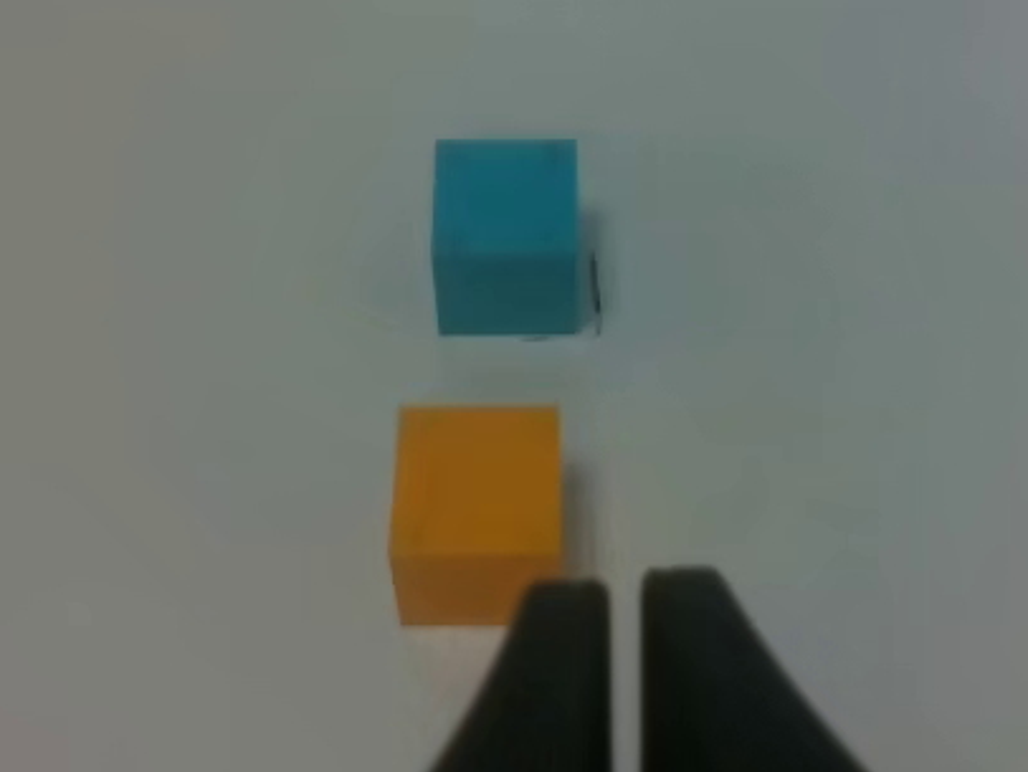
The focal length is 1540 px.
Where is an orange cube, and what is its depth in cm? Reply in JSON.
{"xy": [474, 512], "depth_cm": 36.5}
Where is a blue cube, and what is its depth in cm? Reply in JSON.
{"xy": [507, 236], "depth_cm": 41.6}
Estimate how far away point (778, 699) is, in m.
0.095
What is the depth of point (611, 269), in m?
0.459
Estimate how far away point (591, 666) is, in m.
0.101
